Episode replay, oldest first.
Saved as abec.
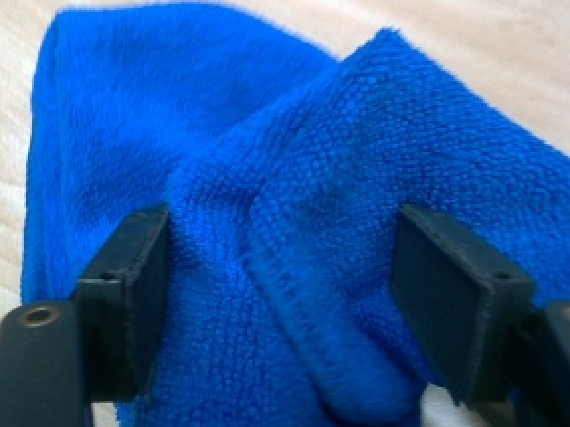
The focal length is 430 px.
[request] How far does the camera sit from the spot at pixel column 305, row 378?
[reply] 91 millimeters.
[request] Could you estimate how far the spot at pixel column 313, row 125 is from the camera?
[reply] 101 millimeters.
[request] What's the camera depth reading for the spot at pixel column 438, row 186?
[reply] 102 millimeters.
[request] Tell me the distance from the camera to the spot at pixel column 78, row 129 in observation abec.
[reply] 114 millimeters.
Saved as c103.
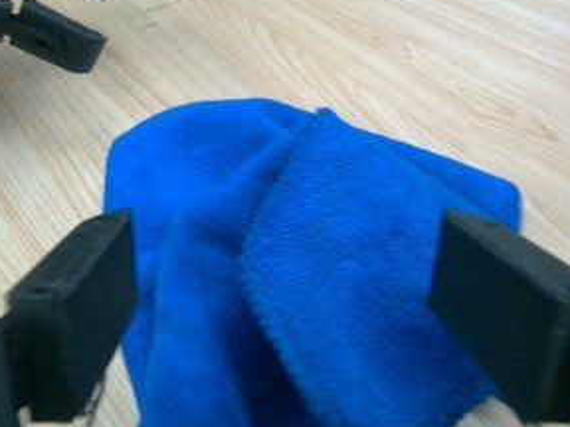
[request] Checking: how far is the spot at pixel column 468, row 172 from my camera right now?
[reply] 193 millimeters.
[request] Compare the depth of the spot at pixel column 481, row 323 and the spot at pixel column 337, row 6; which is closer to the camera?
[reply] The spot at pixel column 481, row 323.
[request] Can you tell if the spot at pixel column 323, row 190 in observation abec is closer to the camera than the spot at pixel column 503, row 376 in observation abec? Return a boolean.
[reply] False
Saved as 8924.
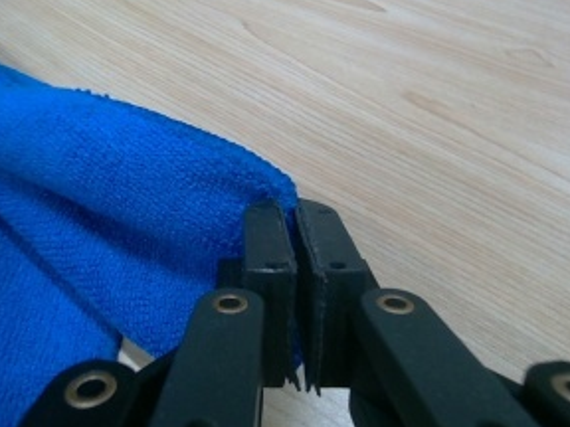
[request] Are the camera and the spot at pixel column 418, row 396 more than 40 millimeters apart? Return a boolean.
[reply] True
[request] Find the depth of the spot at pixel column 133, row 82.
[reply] 194 millimeters.
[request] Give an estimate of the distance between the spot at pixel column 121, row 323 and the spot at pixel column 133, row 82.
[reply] 122 millimeters.
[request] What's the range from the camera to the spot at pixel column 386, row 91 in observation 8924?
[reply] 198 millimeters.
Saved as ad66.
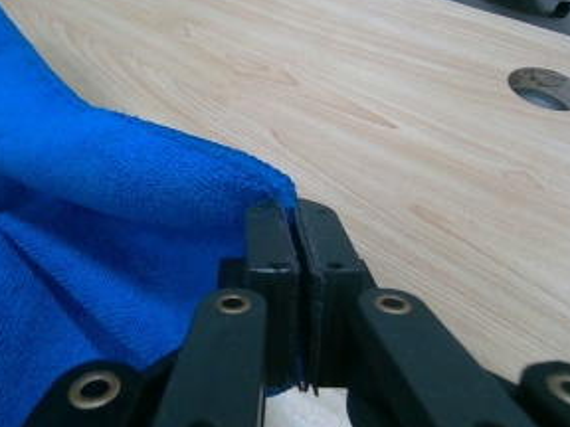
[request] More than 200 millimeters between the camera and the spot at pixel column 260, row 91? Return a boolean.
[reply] True
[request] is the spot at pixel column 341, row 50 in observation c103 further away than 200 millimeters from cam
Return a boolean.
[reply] True
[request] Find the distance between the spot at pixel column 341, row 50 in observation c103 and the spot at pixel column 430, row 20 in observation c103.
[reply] 79 millimeters.
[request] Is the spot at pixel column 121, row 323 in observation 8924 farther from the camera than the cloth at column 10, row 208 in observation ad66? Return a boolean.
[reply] False
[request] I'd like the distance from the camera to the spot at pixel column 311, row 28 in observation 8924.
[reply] 220 millimeters.
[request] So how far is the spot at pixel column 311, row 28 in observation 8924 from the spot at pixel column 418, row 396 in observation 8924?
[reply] 204 millimeters.
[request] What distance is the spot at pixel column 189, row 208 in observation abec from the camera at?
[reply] 98 millimeters.
